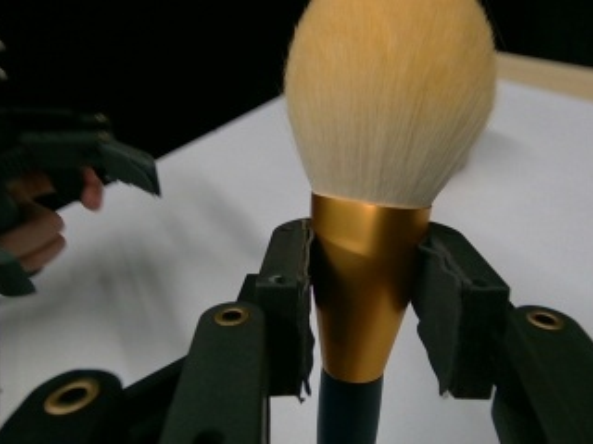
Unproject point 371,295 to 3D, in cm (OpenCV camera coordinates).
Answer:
(1.5, 1.5, 8.1)

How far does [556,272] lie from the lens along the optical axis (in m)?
0.229

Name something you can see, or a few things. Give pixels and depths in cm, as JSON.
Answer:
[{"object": "brush", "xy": [367, 278], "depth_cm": 8.0}]

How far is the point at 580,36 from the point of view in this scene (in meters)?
1.153

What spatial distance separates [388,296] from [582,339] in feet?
0.113

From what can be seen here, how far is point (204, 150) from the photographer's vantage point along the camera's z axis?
1.541ft

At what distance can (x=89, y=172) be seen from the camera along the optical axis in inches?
10.31

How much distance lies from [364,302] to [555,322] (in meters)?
0.034

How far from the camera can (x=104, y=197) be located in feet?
1.492

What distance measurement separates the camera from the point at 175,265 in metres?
0.337

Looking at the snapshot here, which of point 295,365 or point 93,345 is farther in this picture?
point 93,345

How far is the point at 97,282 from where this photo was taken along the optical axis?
0.351m

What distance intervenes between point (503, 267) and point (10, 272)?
0.257 m

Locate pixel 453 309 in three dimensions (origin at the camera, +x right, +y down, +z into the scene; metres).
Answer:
(0.027, 0.015, 0.069)

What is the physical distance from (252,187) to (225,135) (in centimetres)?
12.5

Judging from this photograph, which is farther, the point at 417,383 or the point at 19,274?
the point at 417,383

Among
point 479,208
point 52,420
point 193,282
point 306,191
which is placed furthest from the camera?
point 306,191

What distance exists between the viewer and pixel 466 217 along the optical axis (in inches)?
11.08
